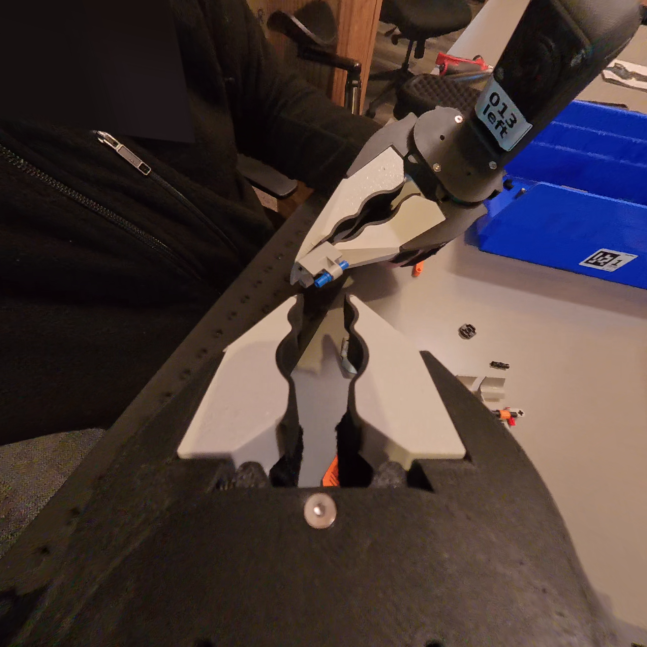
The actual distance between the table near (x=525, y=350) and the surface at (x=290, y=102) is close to 378 millimeters.
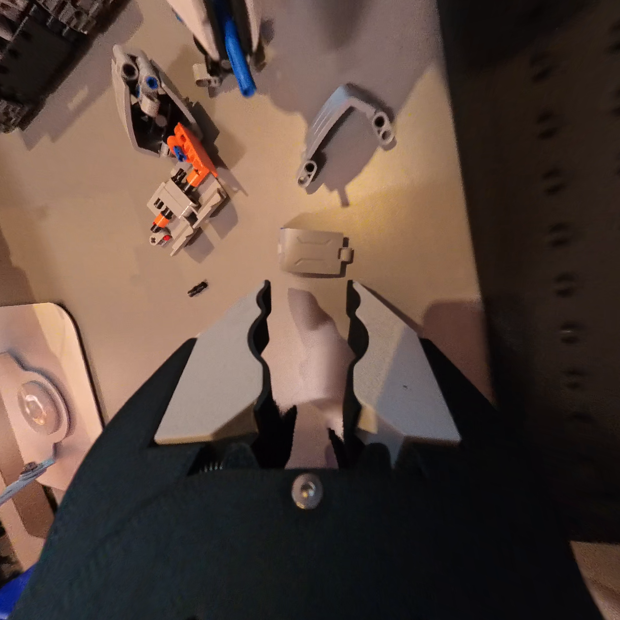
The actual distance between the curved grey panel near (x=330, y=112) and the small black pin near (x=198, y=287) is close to 139 millimeters.
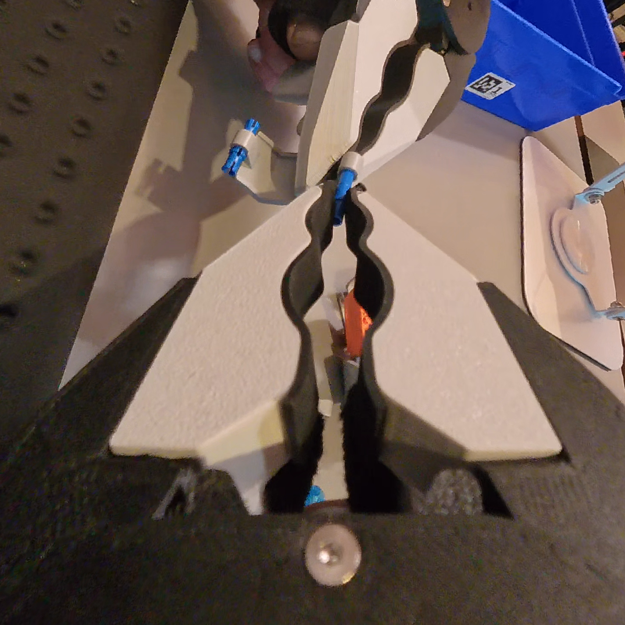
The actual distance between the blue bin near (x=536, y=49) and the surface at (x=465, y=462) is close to 391 millimeters.
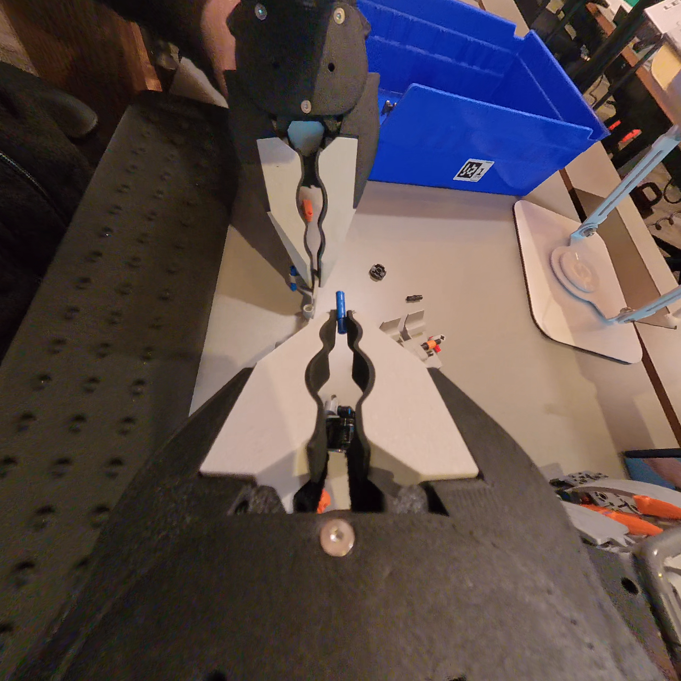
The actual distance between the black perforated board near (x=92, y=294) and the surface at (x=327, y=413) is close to 169 millimeters.
